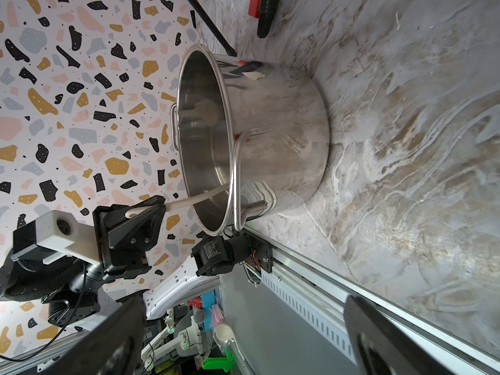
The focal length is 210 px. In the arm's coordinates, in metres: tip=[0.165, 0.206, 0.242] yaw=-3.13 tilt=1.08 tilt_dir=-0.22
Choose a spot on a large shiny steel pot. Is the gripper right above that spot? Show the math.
Large shiny steel pot: at (250, 124)
Spot straight below the gripper: (460, 213)
Error right in the image ≈ -0.147 m
Error up in the image ≈ 0.075 m
Image right, in the arm's axes = (cos(yaw), sin(yaw)) = (cos(-3.13), sin(-3.13)) = (-1.000, -0.012)
Image up, in the arm's axes = (-sin(yaw), cos(yaw)) = (0.012, -1.000)
Move = error right × image right + error up × image up = -0.147 × (-1.000, -0.012) + 0.075 × (0.012, -1.000) = (0.148, -0.073) m
Target = tip + move = (0.165, 0.206) + (0.148, -0.073) = (0.313, 0.133) m
Length of the move = √(0.148² + (-0.073)²) = 0.165 m
Lined up (within 0.02 m)? 0.165 ≥ 0.02, so no
